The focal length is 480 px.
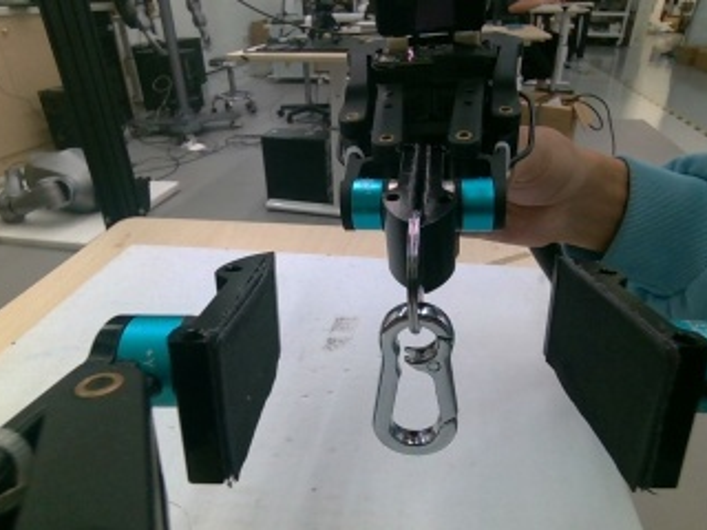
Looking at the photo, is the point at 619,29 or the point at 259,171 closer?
the point at 259,171

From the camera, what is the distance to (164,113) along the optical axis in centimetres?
344.2

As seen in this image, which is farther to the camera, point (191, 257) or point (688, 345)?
point (191, 257)

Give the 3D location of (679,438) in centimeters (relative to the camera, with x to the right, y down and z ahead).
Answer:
(5.0, 2.6, 7.1)

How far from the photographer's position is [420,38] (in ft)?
0.662

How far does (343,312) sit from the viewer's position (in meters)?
0.474

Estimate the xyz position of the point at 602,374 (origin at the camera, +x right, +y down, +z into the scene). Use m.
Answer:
(0.045, 0.020, 0.085)

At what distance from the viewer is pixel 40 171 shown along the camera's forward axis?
80.78 inches

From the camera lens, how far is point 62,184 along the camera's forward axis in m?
2.048

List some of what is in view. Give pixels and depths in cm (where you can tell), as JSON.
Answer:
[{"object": "silver carabiner", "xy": [414, 383], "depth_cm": 38.8}, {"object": "small metal ring", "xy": [412, 244]}]

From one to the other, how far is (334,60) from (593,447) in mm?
1723

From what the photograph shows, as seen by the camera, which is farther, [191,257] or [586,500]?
[191,257]

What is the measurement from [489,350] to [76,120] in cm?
124.4

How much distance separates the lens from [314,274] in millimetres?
538

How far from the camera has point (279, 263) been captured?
0.559 metres

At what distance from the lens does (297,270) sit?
1.789 ft

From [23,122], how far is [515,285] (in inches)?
122.82

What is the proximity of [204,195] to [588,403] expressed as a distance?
8.239ft
